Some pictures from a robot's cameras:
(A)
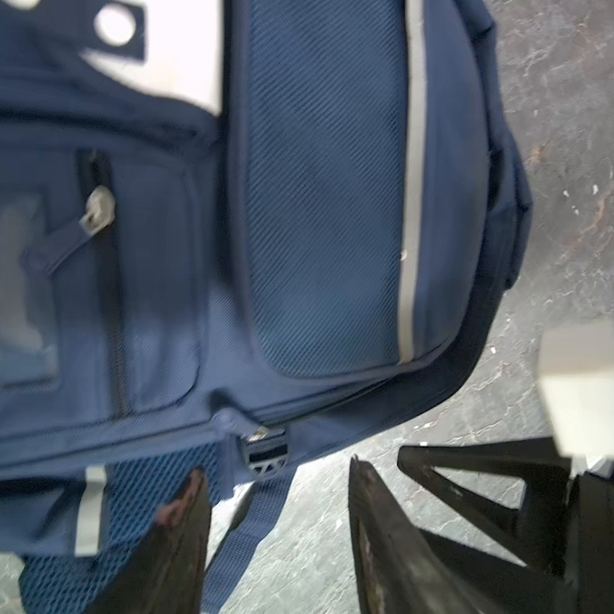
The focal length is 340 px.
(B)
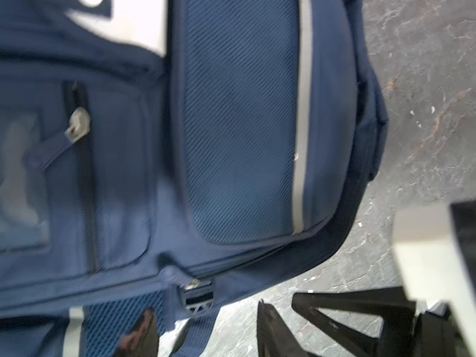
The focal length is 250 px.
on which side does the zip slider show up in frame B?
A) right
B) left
B
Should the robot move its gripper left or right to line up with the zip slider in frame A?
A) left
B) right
A
